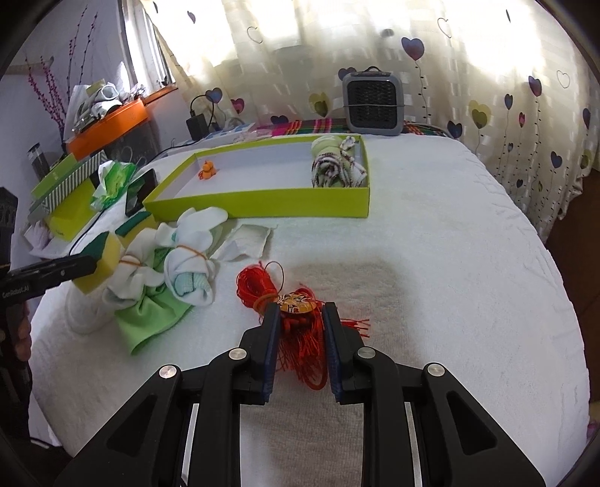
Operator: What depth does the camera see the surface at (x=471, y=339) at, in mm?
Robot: 116 mm.
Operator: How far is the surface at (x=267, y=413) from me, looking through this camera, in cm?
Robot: 11.0 cm.
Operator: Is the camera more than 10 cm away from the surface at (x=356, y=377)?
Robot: No.
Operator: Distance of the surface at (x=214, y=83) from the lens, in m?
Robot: 0.456 m.
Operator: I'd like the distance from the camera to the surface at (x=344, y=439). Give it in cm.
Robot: 9.3 cm.
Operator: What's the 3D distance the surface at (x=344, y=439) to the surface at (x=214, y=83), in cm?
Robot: 69.7 cm.
